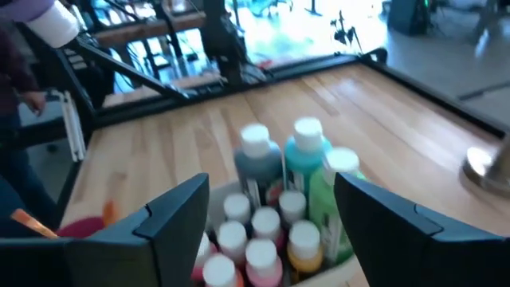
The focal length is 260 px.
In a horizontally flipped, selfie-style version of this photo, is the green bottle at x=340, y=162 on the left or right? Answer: left
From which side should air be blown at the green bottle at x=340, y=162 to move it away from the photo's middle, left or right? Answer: left
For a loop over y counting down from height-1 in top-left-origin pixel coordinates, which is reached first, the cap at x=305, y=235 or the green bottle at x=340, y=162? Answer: the cap
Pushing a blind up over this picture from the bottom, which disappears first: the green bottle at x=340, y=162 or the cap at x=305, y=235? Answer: the cap
